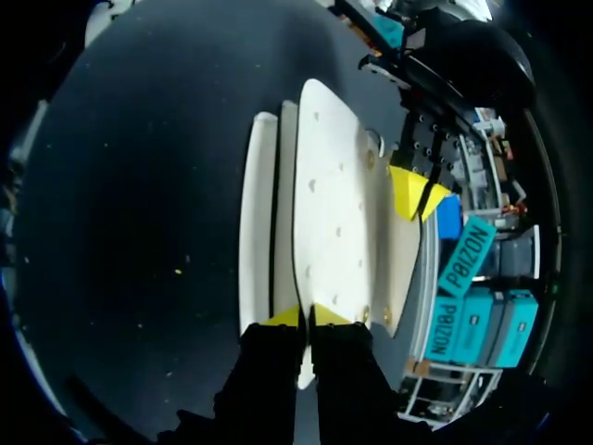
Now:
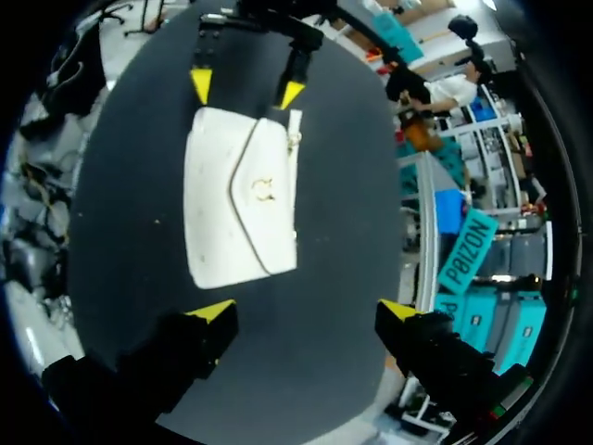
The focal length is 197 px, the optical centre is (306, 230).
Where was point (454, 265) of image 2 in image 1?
[454, 269]
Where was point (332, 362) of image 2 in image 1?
hidden
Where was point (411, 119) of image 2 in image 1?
hidden
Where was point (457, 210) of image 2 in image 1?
[456, 217]
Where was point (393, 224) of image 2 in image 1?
hidden
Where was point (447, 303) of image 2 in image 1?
[447, 305]
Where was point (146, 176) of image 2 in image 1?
[148, 177]
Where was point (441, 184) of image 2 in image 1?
hidden
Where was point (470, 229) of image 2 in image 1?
[470, 235]
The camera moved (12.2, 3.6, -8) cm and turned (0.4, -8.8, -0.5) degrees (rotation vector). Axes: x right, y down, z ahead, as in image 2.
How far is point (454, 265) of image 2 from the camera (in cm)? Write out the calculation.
Match in image 1: (454, 269)
Lens distortion: too large to triangulate
Depth by eye ≈ 63.8 cm
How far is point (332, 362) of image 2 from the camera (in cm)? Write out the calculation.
Match in image 1: hidden, so can't triangulate
Depth by eye ≈ 34.2 cm
